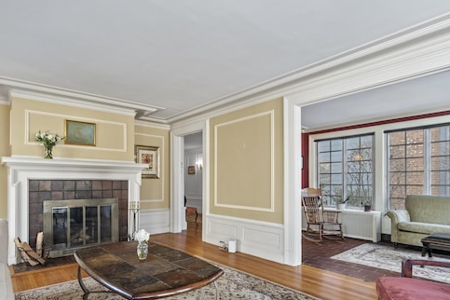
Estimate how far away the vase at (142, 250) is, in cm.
240.2
